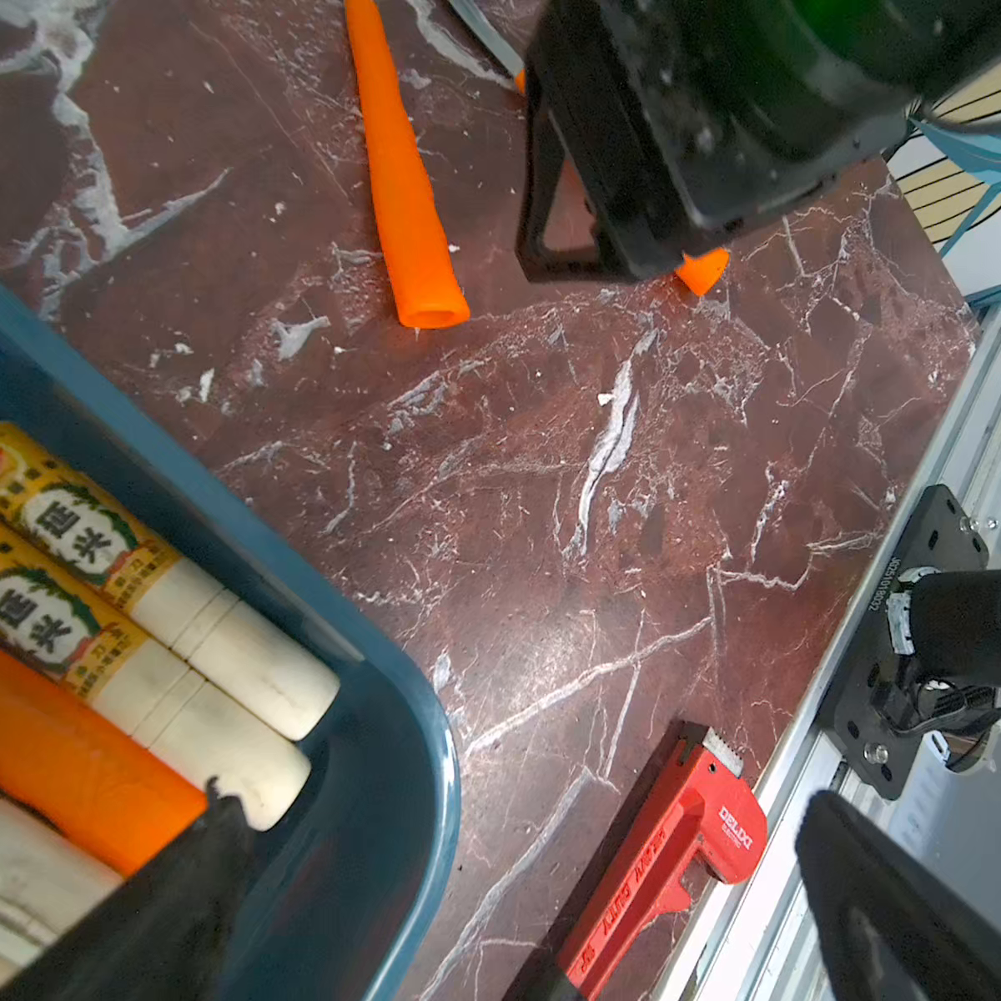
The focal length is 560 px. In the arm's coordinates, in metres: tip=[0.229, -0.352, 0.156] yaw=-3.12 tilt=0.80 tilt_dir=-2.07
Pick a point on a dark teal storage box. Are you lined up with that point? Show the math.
Dark teal storage box: pixel (357, 857)
Spot straight below the gripper: (407, 738)
Offset right in the image ≈ -0.008 m
Offset up in the image ≈ -0.036 m
Image right, in the arm's axes = (cos(yaw), sin(yaw)) = (cos(-3.12), sin(-3.12)) = (-1.000, -0.022)
Image up, in the arm's axes = (-sin(yaw), cos(yaw)) = (0.022, -1.000)
Move = offset right × image right + offset up × image up = -0.008 × (-1.000, -0.022) + (-0.036) × (0.022, -1.000) = (0.007, 0.036) m
New position = tip + move = (0.229, -0.352) + (0.007, 0.036) = (0.236, -0.316) m
Distance to move = √(0.007² + 0.036²) = 0.037 m
Lined up (within 0.02 m)? 0.037 ≥ 0.02, so no
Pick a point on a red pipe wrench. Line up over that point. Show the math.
Red pipe wrench: pixel (702, 818)
Spot straight below the gripper: (407, 738)
Offset right in the image ≈ 0.150 m
Offset up in the image ≈ -0.052 m
Image right, in the arm's axes = (cos(yaw), sin(yaw)) = (cos(-3.12), sin(-3.12)) = (-1.000, -0.022)
Image up, in the arm's axes = (-sin(yaw), cos(yaw)) = (0.022, -1.000)
Move = offset right × image right + offset up × image up = 0.150 × (-1.000, -0.022) + (-0.052) × (0.022, -1.000) = (-0.151, 0.049) m
New position = tip + move = (0.229, -0.352) + (-0.151, 0.049) = (0.078, -0.303) m
Distance to move = √((-0.151)² + 0.049²) = 0.159 m
Lined up before the move (within 0.02 m)? 0.159 ≥ 0.02, so no
